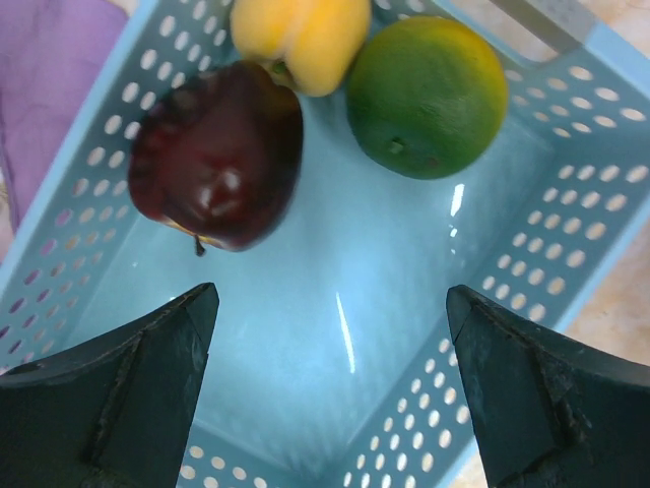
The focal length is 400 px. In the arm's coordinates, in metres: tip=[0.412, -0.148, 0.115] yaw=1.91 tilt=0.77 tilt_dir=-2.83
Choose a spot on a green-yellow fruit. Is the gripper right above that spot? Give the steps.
Green-yellow fruit: at (428, 86)
Where the gripper would land: (331, 261)
Error right in the image: about 0.040 m
Error up in the image: about 0.082 m
Image right, in the arm's axes = (cos(yaw), sin(yaw)) = (cos(1.91), sin(1.91)) = (-0.333, 0.943)
Image up, in the arm's axes = (-sin(yaw), cos(yaw)) = (-0.943, -0.333)
Move = error right * image right + error up * image up = 0.040 * (-0.333, 0.943) + 0.082 * (-0.943, -0.333) = (-0.091, 0.010) m
Target = tip + move = (0.412, -0.148) + (-0.091, 0.010) = (0.321, -0.138) m
Distance to move = sqrt((-0.091)^2 + 0.010^2) = 0.092 m
Lined up (within 0.02 m)? 0.092 >= 0.02, so no
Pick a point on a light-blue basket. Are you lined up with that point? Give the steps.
Light-blue basket: at (332, 388)
Where the gripper would land: (331, 261)
Error right in the image: about 0.000 m
Error up in the image: about -0.084 m
Image right, in the arm's axes = (cos(yaw), sin(yaw)) = (cos(1.91), sin(1.91)) = (-0.333, 0.943)
Image up, in the arm's axes = (-sin(yaw), cos(yaw)) = (-0.943, -0.333)
Move = error right * image right + error up * image up = 0.000 * (-0.333, 0.943) + (-0.084) * (-0.943, -0.333) = (0.079, 0.028) m
Target = tip + move = (0.412, -0.148) + (0.079, 0.028) = (0.491, -0.120) m
Distance to move = sqrt(0.079^2 + 0.028^2) = 0.084 m
Lined up (within 0.02 m)? 0.084 >= 0.02, so no
